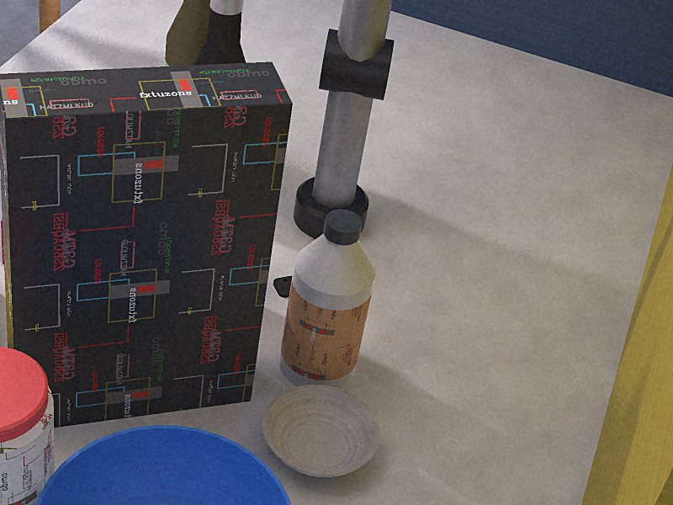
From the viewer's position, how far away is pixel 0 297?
3.592 ft

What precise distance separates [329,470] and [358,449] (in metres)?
0.033

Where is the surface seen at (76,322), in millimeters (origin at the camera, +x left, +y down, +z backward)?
(196, 53, -921)

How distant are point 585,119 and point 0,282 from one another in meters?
0.723

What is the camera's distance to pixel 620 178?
138.0cm

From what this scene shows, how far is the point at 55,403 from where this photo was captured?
0.971m

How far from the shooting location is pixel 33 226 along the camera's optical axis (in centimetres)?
85.0

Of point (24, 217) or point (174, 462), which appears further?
point (174, 462)

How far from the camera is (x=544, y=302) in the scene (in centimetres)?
119.6

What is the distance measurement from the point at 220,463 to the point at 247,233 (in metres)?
0.174

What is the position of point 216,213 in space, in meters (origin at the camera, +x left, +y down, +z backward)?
(0.087, -0.029, -0.893)

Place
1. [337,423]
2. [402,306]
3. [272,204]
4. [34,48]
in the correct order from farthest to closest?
[34,48] > [402,306] > [337,423] > [272,204]

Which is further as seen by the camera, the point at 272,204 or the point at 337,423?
the point at 337,423

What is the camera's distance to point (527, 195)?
132.9 centimetres

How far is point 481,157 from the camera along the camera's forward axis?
1.372 meters

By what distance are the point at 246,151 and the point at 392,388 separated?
30.7 cm

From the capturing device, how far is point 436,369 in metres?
1.104
